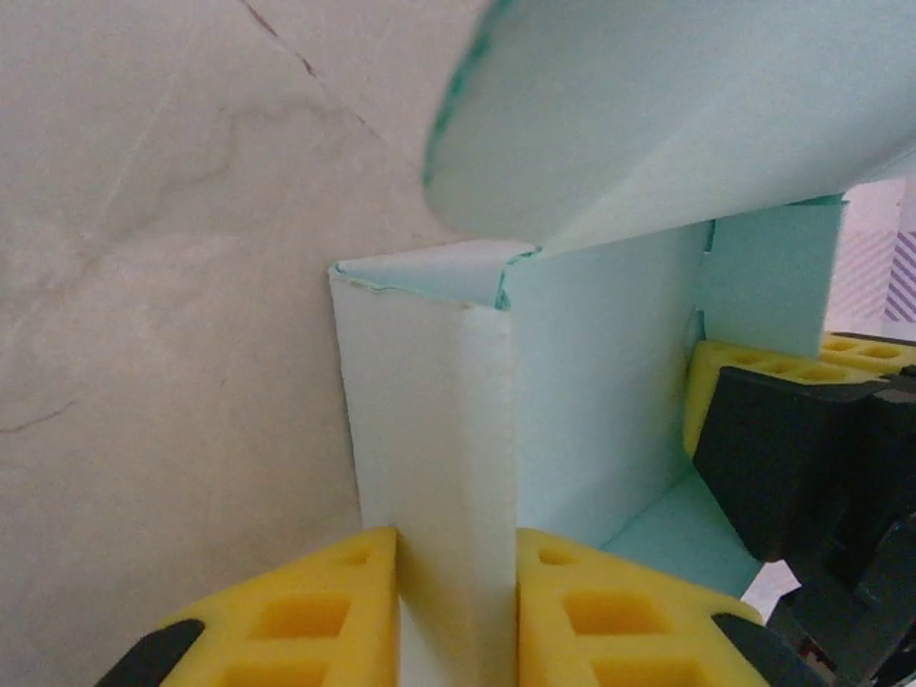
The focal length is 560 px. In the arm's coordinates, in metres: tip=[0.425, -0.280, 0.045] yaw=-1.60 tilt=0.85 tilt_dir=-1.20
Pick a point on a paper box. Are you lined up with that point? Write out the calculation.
Paper box: pixel (431, 431)
Going straight down, the gripper lands at: (370, 516)
Gap right in the picture ≈ -0.010 m (measured parallel to the ground, though from here the point appears right of the landing spot)
Gap up in the picture ≈ 0.025 m
Picture right, in the arm's axes = (cos(yaw), sin(yaw)) = (cos(-1.60), sin(-1.60)) = (-0.029, -1.000)
Picture up, in the arm's axes = (-sin(yaw), cos(yaw)) = (1.000, -0.029)
Move = gap right · picture right + gap up · picture up = -0.010 · (-0.029, -1.000) + 0.025 · (1.000, -0.029) = (0.025, 0.009) m
Target = tip + move = (0.425, -0.280) + (0.025, 0.009) = (0.450, -0.271) m
Length of the move = √(0.025² + 0.009²) = 0.027 m
Lined up (within 0.02 m)? 0.027 ≥ 0.02, so no
